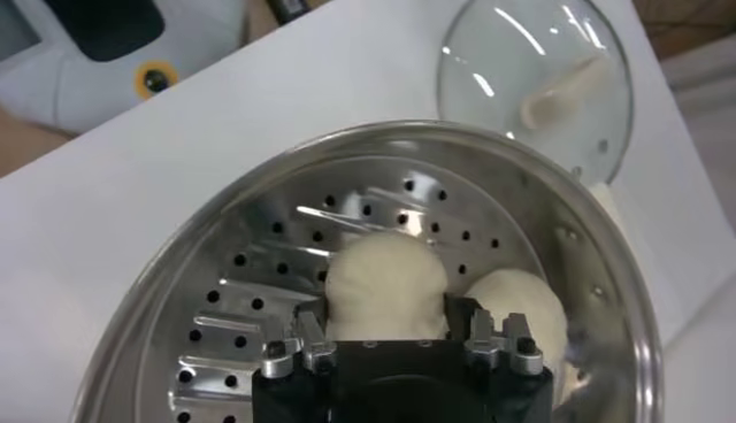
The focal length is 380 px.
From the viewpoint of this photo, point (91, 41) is 0.748 m away.
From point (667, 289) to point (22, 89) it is 1.191 m.
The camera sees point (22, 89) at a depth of 0.750 m.
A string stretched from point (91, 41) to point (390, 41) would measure 0.690 m.
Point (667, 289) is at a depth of 0.527 m.
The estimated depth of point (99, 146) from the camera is 0.327 m.
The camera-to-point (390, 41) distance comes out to 0.410 m.
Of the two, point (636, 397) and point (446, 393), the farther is point (636, 397).
